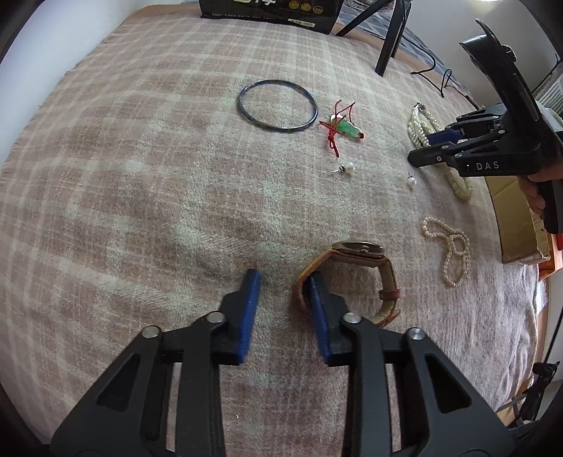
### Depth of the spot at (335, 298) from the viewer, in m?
0.092 m.

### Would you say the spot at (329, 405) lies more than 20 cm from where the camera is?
No.

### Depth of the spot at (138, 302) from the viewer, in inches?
3.8 in.

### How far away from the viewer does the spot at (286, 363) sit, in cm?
10.3 cm.

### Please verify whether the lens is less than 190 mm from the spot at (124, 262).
Yes.

